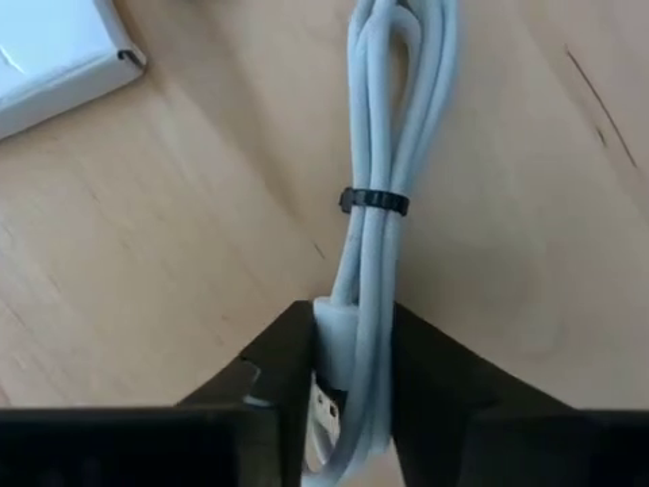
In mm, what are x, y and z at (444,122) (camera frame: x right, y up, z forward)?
(30, 31, 112)

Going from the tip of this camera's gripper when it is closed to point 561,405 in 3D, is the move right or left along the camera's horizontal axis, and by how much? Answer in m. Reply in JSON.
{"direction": "right", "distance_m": 0.026}

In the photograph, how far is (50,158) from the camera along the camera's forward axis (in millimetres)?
109

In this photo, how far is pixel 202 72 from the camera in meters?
0.11

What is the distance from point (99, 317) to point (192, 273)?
0.090ft

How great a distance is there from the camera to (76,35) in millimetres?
92

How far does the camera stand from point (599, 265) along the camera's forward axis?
11.5 cm

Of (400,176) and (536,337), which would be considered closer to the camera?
(400,176)

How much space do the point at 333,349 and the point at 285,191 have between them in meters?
0.04

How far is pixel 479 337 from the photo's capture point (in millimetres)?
116

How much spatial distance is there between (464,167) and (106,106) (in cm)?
9.2

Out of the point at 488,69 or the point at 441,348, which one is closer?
the point at 441,348

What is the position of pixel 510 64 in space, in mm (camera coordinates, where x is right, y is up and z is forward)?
(47, 45, 111)

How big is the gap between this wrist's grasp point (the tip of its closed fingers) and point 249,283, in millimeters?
28

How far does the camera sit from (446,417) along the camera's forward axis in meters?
0.06

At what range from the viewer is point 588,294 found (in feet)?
0.38

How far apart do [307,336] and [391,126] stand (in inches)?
1.87

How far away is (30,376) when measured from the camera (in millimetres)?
113

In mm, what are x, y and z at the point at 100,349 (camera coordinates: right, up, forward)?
(-59, -28, 113)

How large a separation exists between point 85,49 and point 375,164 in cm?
6.7

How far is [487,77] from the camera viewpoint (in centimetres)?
11.1

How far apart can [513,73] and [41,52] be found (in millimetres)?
110

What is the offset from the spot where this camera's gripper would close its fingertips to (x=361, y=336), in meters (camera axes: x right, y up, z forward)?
(0.001, 0.002, -0.022)
